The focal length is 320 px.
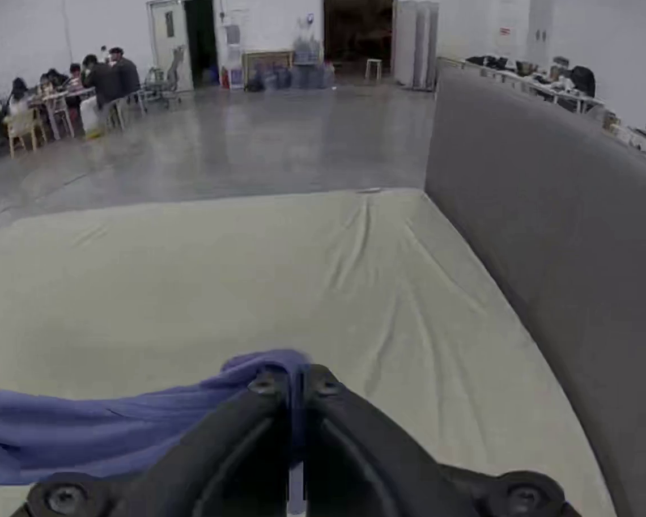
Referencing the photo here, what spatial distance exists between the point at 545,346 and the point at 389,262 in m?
0.497

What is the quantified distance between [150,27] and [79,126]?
2.622 metres

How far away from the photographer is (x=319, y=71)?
5189 mm

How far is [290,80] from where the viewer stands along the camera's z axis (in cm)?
532.7

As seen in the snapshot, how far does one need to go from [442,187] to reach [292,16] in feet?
19.725

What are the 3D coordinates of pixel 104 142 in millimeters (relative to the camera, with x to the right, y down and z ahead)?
(-2905, -1515, 3435)

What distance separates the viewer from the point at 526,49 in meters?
4.941

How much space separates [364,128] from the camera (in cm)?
362.2

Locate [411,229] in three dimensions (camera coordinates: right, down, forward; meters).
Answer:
(0.302, -0.093, 1.069)

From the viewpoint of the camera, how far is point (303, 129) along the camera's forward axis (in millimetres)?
3546

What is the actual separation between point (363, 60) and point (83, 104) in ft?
19.060

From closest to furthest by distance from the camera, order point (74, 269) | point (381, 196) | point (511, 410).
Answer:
point (511, 410) → point (74, 269) → point (381, 196)

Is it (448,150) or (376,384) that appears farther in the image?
(448,150)

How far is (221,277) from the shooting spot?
2.889 ft

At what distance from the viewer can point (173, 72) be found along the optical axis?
4.612m

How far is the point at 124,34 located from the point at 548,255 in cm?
737.6

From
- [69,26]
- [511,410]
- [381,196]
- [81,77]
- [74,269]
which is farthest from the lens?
[69,26]

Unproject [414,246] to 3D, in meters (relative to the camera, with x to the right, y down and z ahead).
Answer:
(0.292, -0.036, 1.003)

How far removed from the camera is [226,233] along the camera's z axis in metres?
1.039

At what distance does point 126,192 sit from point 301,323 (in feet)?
7.623

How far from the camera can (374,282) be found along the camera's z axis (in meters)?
0.879

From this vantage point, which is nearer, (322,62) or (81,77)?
(81,77)

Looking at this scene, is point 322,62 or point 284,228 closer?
point 284,228
